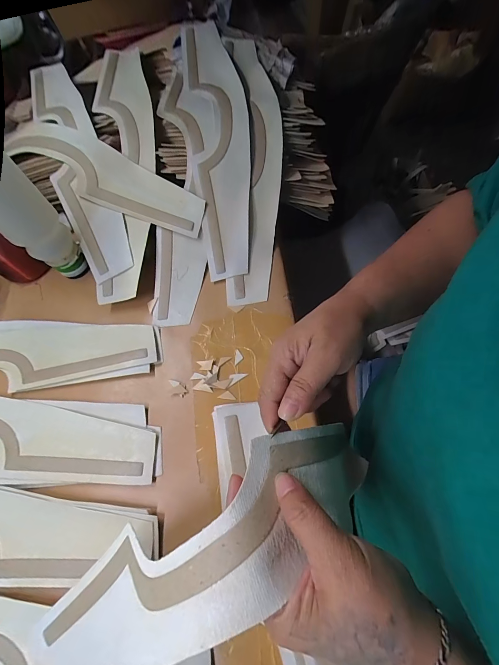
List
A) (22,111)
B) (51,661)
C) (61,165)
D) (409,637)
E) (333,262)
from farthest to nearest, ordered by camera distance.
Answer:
(333,262) > (22,111) > (61,165) > (51,661) > (409,637)

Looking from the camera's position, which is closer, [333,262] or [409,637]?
[409,637]

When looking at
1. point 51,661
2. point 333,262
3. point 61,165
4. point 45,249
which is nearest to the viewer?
point 51,661

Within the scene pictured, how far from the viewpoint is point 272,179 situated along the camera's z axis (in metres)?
0.404

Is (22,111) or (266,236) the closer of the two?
(266,236)

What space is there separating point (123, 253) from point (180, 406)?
20.9cm

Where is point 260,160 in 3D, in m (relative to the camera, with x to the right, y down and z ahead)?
(0.015, -0.225, 0.398)

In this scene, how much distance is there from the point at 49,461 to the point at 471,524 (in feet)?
1.219

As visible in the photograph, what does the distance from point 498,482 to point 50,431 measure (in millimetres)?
393

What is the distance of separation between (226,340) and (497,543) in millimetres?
288

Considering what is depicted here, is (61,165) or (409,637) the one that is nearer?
(409,637)

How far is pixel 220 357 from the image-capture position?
363 mm

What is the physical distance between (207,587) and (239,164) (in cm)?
42.7

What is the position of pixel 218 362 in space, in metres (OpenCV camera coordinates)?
(-0.036, 0.036, 0.360)

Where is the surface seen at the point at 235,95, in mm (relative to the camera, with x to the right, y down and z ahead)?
(-19, -318, 408)

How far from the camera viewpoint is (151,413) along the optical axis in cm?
34.7

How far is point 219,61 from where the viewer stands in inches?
17.08

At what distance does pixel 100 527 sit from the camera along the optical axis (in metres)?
0.294

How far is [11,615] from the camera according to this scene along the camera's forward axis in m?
0.275

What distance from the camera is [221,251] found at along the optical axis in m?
0.404

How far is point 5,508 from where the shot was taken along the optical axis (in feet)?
1.017

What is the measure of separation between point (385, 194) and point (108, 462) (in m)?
1.445

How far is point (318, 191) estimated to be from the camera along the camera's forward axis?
1.477 feet
